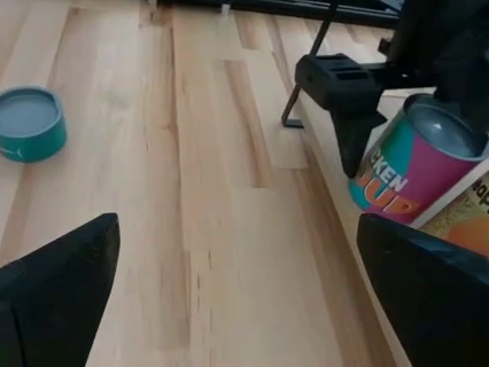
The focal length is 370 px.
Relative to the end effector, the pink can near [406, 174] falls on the right.
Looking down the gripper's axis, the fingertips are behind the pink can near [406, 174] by 16 cm.
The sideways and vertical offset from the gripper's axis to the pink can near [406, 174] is 13 cm to the right and 5 cm down.
